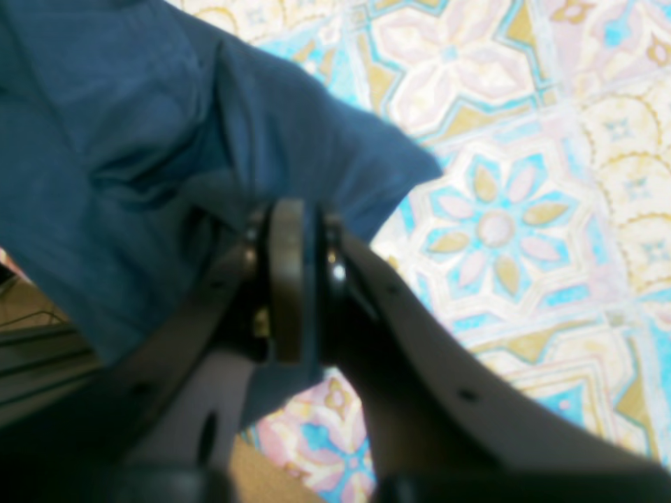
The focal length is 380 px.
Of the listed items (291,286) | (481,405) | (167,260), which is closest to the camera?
(481,405)

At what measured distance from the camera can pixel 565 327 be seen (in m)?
0.180

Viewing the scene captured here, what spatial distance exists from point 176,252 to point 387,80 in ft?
0.444

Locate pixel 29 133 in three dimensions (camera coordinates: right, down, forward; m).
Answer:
(-0.157, -0.061, 0.182)

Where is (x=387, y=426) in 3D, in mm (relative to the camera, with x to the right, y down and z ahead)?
(10, 35, 78)

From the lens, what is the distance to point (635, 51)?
18.8 centimetres

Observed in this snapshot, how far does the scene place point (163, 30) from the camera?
0.178 metres

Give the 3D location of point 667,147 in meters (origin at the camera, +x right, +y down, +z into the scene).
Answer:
(0.147, -0.046, 0.183)

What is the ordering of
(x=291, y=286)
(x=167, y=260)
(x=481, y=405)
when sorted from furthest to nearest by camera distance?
(x=167, y=260), (x=291, y=286), (x=481, y=405)

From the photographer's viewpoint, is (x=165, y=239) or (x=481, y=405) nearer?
(x=481, y=405)

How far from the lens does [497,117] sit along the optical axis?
0.191 metres

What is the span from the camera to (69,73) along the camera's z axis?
17.4cm

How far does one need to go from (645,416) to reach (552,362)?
0.042 m

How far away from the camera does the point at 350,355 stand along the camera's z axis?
9.5 centimetres

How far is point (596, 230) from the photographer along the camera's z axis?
18.3 cm

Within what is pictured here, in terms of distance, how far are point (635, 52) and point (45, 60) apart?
0.281m

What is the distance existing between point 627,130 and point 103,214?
246 millimetres

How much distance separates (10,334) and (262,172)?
289 mm

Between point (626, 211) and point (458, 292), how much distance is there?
0.081 metres

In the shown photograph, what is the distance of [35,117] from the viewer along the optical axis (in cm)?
18.3

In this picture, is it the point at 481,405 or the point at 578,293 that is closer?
the point at 481,405

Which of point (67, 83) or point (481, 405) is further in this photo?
point (67, 83)

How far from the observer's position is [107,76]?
173 mm
